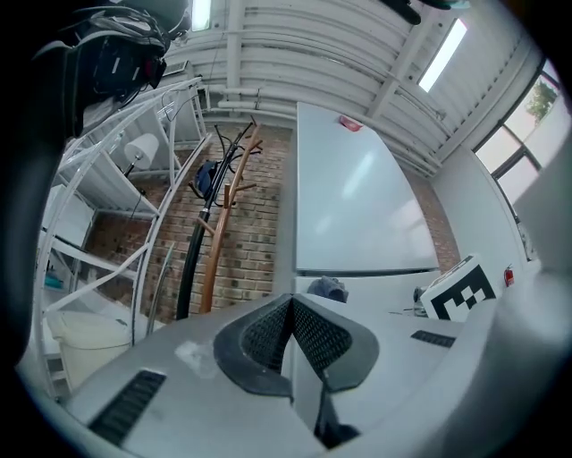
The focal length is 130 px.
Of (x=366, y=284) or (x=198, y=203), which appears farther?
(x=198, y=203)

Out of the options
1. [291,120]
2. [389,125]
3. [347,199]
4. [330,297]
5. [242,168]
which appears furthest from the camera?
[389,125]

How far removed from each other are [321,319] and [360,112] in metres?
2.50

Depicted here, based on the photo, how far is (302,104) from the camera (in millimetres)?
556

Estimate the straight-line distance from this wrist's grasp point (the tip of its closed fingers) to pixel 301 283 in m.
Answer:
0.10

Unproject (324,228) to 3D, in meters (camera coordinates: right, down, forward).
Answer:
(0.069, 0.001, 0.252)

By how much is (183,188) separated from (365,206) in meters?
1.22

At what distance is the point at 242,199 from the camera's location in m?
0.96

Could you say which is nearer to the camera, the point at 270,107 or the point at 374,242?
the point at 374,242

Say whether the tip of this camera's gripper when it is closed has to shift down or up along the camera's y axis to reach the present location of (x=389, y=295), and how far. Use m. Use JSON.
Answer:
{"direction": "down", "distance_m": 0.081}

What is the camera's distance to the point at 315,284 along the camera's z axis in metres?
0.18

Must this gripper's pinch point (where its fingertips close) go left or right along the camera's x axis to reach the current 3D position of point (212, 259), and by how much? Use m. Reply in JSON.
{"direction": "left", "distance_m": 0.252}

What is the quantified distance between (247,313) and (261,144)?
1.56 metres

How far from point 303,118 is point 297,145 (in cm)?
23.1

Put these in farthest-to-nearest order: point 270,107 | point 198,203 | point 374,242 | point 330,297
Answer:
point 270,107
point 198,203
point 374,242
point 330,297

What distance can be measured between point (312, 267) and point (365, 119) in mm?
2021

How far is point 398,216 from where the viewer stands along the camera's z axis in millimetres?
324

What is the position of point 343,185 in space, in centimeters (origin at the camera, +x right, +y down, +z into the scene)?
(13.9, -10.7, 32.0)

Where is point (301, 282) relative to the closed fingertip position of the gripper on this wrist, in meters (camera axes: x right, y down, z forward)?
(0.012, 0.032, 0.093)

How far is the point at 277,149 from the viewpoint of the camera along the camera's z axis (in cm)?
128.8

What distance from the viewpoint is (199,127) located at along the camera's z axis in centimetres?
99.9

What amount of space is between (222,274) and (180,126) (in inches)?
53.01

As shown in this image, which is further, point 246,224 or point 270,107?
point 270,107

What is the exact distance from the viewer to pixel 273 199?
1007 millimetres

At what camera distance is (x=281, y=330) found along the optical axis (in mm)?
82

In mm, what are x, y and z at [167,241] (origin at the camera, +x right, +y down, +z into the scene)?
(-801, 88, 716)

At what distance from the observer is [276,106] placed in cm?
125.6
